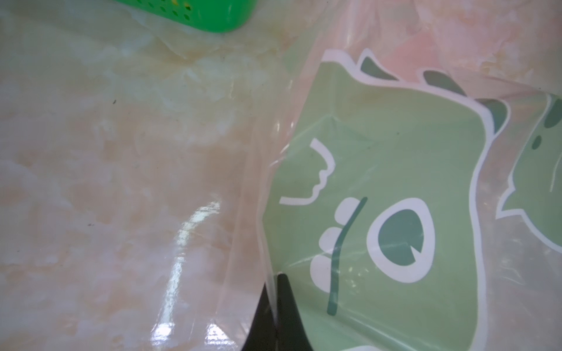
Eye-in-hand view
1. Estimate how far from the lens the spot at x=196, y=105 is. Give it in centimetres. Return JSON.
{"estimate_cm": 14.5}
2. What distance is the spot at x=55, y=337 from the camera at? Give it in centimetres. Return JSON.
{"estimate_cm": 11.7}
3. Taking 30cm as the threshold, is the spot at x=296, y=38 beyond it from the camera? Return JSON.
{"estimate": false}
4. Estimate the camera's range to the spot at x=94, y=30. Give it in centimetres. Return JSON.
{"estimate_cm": 13.5}
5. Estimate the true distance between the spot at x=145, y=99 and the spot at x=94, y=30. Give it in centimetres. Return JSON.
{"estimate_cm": 5.5}
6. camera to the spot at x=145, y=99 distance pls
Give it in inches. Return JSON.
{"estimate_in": 5.4}
